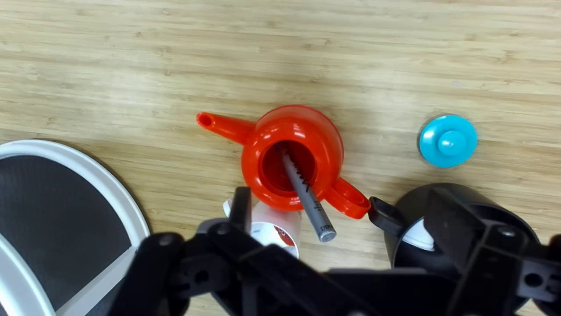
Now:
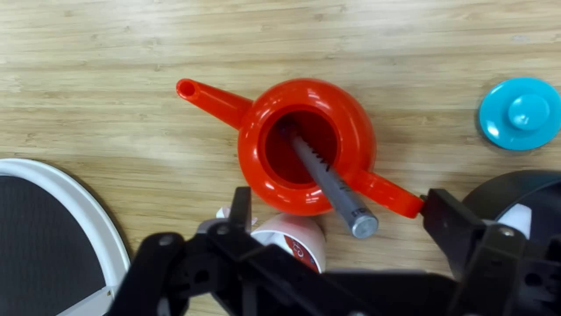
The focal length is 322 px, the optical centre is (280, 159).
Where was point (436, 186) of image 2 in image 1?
[384, 185]
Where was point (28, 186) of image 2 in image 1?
[56, 166]
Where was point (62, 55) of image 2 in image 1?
[76, 51]
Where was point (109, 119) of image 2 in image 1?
[124, 112]
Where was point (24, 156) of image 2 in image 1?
[46, 137]
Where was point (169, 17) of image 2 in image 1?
[178, 29]
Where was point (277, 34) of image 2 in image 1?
[272, 56]
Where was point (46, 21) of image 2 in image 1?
[59, 16]
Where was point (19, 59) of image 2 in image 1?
[34, 49]
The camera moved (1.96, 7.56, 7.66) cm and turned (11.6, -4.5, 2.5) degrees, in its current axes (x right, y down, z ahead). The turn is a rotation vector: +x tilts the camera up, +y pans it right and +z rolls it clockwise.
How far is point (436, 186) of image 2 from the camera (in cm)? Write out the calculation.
In image 1: (384, 185)
Lens distortion: small
Corrected for the turn = (384, 185) rotated by (-11.6, 4.5, -2.5) degrees = (420, 249)
Parallax in y = 249 - 186 = 63 px
Pixels from centre = 249 - 159 = 90 px
Depth = (focal length · move down - pixels from centre · move ahead) / parallax = (322 · 7.56 - 90 · 7.66) / 63 = (2434.32 - 689.4) / 63 = 1744.92 / 63 = 27.7 cm
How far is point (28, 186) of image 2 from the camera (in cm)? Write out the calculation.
In image 1: (56, 166)
Lens distortion: small
Corrected for the turn = (56, 166) rotated by (-11.6, 4.5, -2.5) degrees = (88, 240)
Parallax in x = 88 - 28 = 60 px
Pixels from centre = 88 - 280 = -192 px
Depth = (focal length · move right - pixels from centre · move ahead) / parallax = (322 · 1.96 - (-192) · 7.66) / 60 = (631.12 - (-1470.72)) / 60 = 2101.84 / 60 = 35.0 cm
